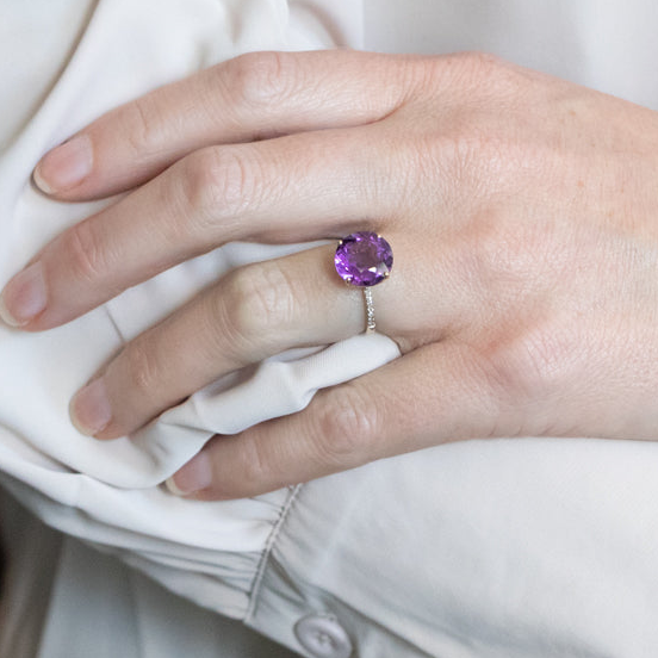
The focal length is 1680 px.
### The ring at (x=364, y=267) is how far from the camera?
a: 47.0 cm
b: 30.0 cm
b

